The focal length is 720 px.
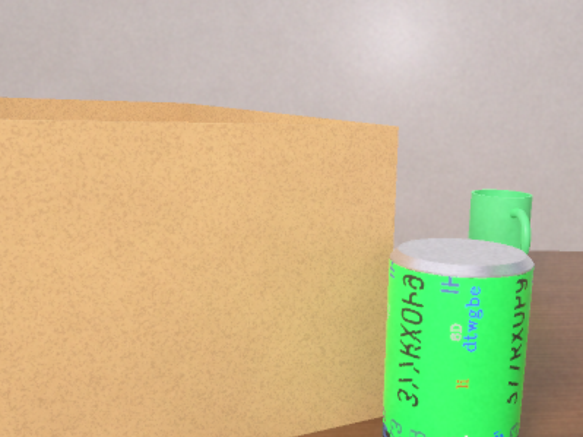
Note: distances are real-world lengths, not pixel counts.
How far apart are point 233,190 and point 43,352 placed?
0.368 feet

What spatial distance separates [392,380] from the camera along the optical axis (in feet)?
1.18

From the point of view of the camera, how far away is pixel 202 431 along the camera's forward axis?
372 millimetres

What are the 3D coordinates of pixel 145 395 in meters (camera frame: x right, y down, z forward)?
(-0.070, 0.086, 0.356)

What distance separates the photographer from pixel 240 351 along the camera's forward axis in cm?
37.3

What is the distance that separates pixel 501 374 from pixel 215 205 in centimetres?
16.2

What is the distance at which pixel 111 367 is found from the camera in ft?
1.14

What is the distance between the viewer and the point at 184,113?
73.0 centimetres

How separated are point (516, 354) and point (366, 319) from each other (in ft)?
0.30

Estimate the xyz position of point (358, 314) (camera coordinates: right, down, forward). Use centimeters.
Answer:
(3.8, 5.4, 39.9)

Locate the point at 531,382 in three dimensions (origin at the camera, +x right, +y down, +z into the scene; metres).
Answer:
(0.162, 0.111, 0.466)

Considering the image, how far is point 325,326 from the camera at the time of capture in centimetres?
39.2

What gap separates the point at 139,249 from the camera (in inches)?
13.55

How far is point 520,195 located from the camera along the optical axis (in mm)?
782

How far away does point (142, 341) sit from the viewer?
0.35 metres
